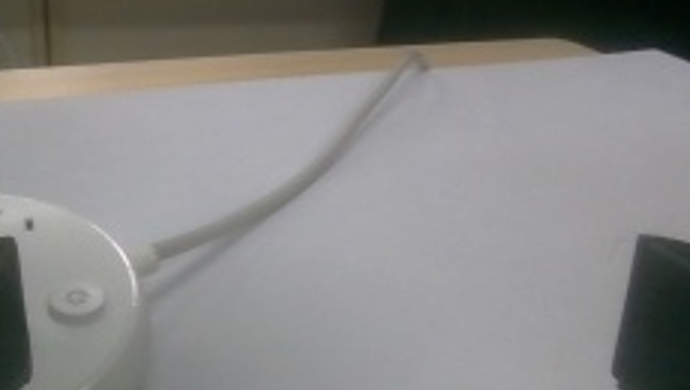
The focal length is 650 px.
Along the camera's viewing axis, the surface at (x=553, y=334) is 255 millimeters out.
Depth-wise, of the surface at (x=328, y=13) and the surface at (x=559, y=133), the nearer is the surface at (x=559, y=133).
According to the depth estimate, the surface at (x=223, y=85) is 405 millimeters from the camera.
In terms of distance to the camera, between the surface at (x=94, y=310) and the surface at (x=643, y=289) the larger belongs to the surface at (x=94, y=310).
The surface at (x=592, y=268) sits 302 millimeters from the camera.
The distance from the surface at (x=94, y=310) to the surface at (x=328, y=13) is 1671 millimeters.
